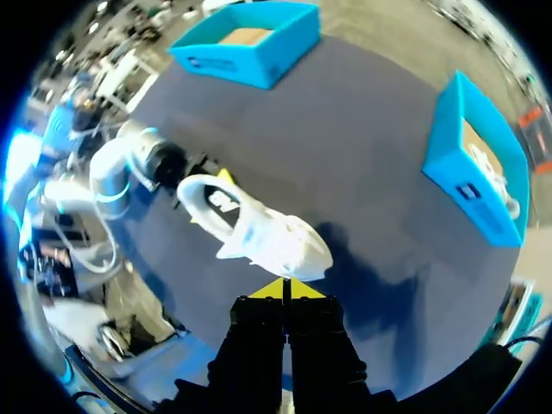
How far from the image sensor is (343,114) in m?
0.35

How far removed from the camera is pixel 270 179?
1.180ft

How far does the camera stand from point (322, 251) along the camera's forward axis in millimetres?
285

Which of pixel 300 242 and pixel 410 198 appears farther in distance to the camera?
pixel 410 198

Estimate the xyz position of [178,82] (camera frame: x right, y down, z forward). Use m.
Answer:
(-0.385, -0.458, 0.430)

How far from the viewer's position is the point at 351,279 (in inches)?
12.79

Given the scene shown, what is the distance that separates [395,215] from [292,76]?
41.5 cm

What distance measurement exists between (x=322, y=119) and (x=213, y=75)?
36.5 centimetres

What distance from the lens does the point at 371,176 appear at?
335 mm

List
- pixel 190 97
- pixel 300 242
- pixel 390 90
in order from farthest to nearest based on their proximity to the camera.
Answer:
1. pixel 190 97
2. pixel 390 90
3. pixel 300 242

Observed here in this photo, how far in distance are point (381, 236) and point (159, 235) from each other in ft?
1.72

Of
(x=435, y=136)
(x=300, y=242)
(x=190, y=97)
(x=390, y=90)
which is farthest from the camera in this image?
(x=190, y=97)

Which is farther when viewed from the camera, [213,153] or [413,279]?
[213,153]

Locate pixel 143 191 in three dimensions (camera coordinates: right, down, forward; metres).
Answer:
(-0.423, -0.062, 0.406)

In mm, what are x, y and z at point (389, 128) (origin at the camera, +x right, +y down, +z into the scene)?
(231, -192, 335)

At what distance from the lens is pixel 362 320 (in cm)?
31.3

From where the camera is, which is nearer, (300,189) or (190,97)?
(300,189)

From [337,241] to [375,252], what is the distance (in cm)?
8.2

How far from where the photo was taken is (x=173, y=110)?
41.7 cm

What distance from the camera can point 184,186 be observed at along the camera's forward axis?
0.25 meters

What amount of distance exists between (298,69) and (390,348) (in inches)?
29.43

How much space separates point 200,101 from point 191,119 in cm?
6.3

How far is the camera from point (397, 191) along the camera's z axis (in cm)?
32.5
